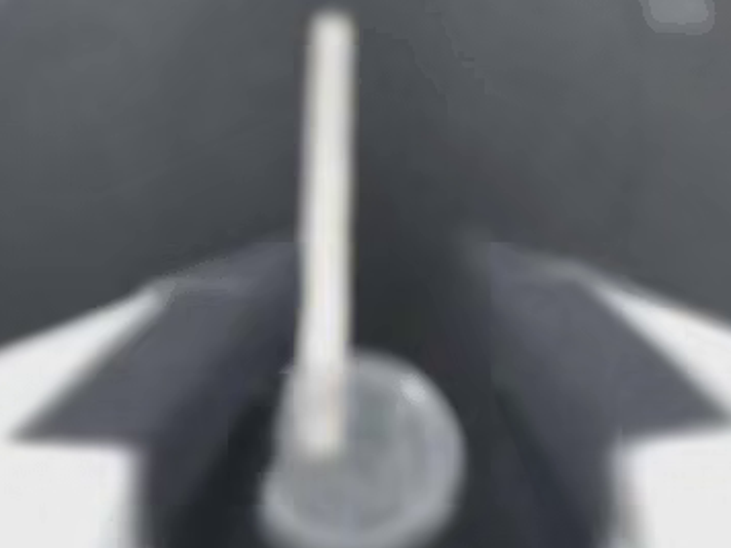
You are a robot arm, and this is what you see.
- The spot at (x=502, y=72) or the spot at (x=504, y=505), which one's closer?
- The spot at (x=504, y=505)
- Based on this photo, what's the distance between the spot at (x=502, y=72) and the spot at (x=625, y=25)? Give it in inches.
- ~1.6 inches
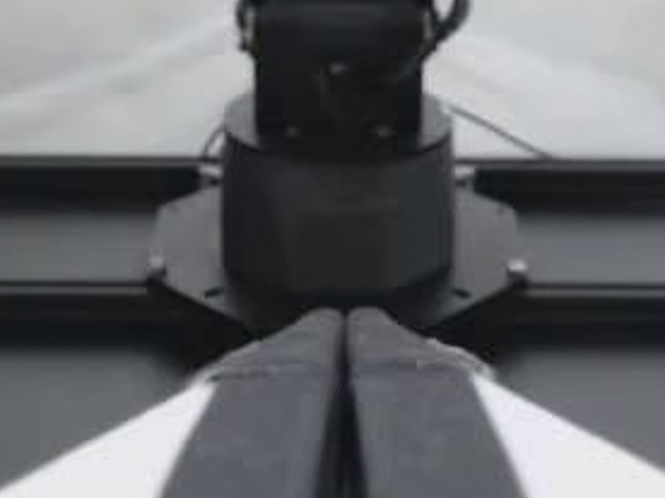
- The spot at (x=632, y=256) or the spot at (x=78, y=109), which one's closer?
- The spot at (x=632, y=256)
- Based on this photo, what's the distance between the spot at (x=345, y=44) and the spot at (x=326, y=232)? Give it in inches.
- ~4.4 inches
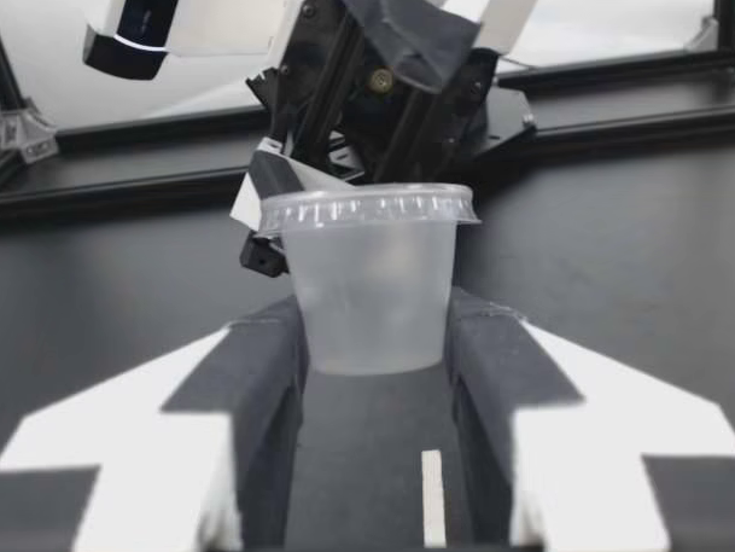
- The spot at (x=143, y=260) or the spot at (x=419, y=394), which one's closer?
- The spot at (x=419, y=394)
- Based on this photo, what's the distance between the spot at (x=58, y=228) and the spot at (x=192, y=179)? Give it in inches.
- ~4.7 inches
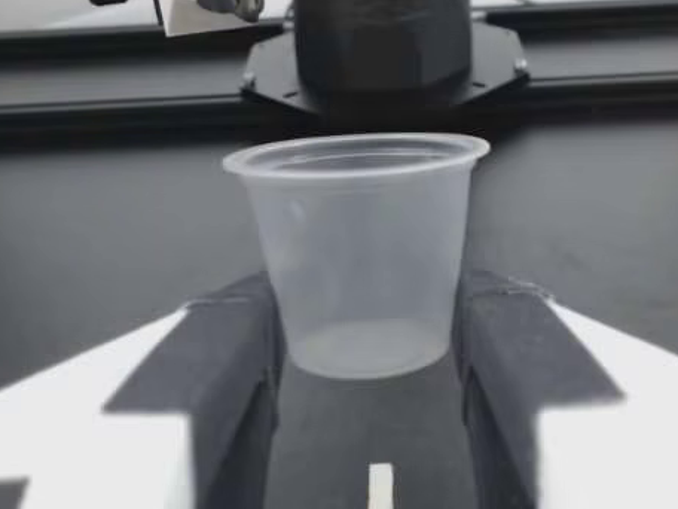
- The spot at (x=415, y=471) or the spot at (x=98, y=207), which one's closer?
- The spot at (x=415, y=471)
- Based on this photo, what's the distance between the spot at (x=533, y=247) and the spot at (x=519, y=72)? Give it in inches.
- ~7.5 inches
